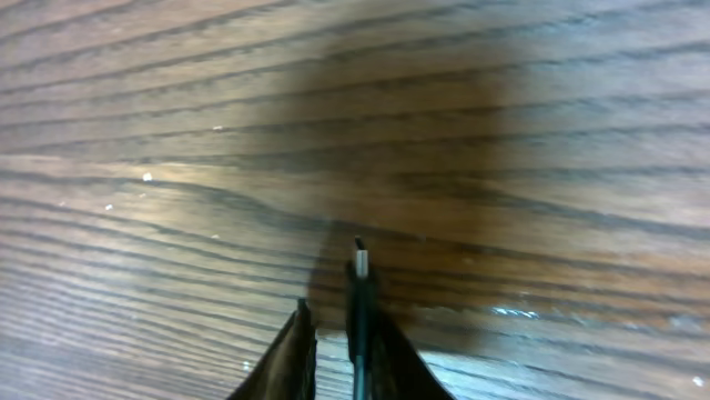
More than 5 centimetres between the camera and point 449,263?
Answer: Yes
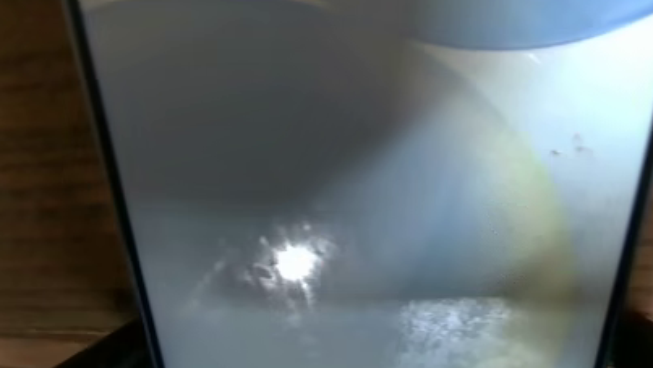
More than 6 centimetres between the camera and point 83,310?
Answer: Yes
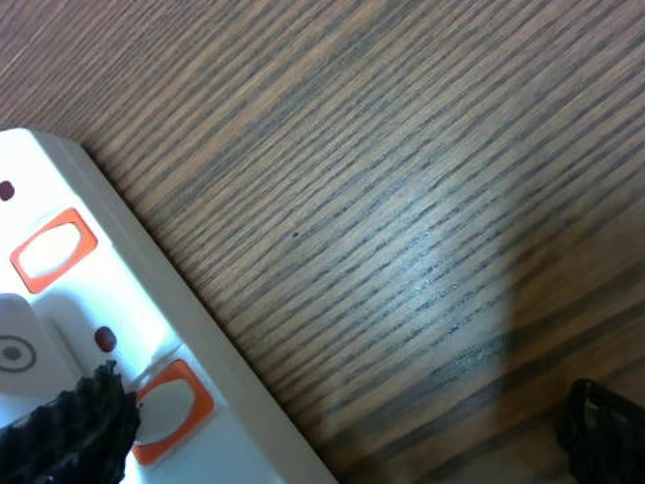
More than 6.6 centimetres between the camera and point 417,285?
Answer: Yes
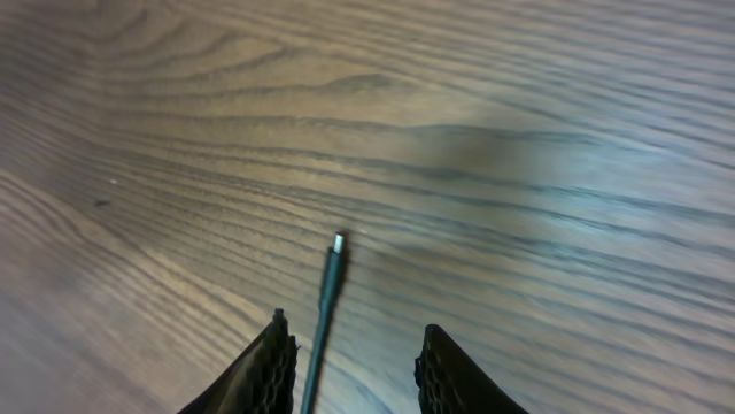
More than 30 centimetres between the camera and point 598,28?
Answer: No
